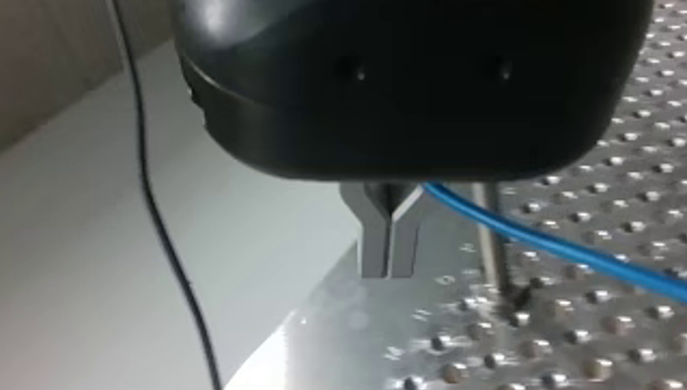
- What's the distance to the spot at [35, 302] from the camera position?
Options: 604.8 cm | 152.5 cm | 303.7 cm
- 152.5 cm
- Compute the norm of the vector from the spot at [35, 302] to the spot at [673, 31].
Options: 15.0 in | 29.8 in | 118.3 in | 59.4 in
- 59.4 in
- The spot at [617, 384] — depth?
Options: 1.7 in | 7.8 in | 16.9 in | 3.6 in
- 7.8 in
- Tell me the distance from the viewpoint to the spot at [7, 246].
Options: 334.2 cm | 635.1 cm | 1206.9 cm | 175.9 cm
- 175.9 cm
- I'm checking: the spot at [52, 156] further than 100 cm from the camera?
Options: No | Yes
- Yes
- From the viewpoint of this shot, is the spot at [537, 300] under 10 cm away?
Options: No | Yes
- No
